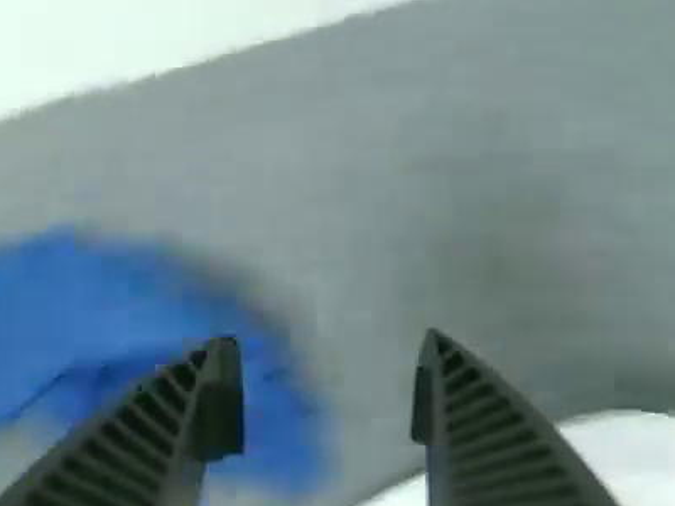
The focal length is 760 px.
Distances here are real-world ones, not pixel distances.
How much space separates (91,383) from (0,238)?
125 millimetres

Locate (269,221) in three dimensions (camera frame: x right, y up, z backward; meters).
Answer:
(-0.036, 0.017, -0.403)

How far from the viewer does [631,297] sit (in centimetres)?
36.8

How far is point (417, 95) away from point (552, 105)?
7.2 cm

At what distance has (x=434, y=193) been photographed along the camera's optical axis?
15.75 inches

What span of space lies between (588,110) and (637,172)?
0.043 meters

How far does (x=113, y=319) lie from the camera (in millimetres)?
331

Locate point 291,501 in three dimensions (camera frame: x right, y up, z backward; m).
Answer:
(-0.021, -0.112, -0.345)

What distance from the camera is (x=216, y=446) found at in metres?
0.121

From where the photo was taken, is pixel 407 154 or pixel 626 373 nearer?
pixel 626 373

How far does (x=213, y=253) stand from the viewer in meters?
0.399

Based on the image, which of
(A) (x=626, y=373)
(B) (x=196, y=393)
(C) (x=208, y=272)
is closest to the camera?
(B) (x=196, y=393)

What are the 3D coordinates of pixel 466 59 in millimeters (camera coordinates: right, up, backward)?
(72, 109, -432)

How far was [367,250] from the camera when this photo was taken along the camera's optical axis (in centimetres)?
39.1

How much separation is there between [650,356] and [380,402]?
0.403 feet

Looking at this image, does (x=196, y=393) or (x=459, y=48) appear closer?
(x=196, y=393)

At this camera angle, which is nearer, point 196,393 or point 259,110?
point 196,393

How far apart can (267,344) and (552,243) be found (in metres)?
0.148

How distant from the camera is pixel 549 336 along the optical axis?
0.364 m

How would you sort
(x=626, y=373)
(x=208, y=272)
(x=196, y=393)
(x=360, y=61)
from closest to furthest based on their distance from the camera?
(x=196, y=393)
(x=626, y=373)
(x=208, y=272)
(x=360, y=61)

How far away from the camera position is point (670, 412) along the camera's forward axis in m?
0.345

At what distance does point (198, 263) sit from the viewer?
39.7 cm

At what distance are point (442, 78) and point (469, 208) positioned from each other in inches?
3.26
